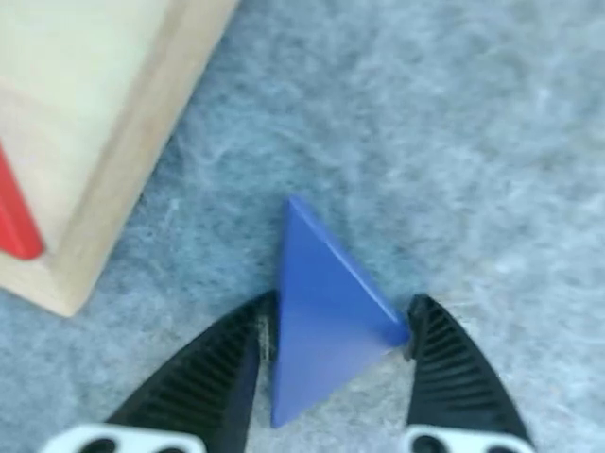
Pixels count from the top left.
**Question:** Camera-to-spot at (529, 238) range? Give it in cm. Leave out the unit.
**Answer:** 10.6

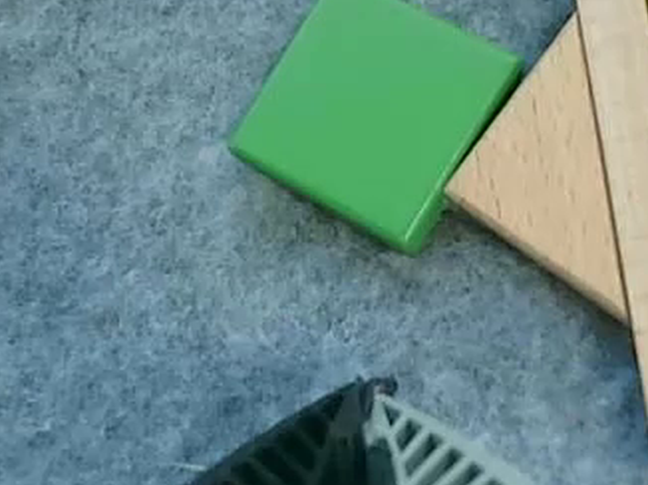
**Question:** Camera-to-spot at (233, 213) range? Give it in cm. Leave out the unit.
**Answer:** 16.3

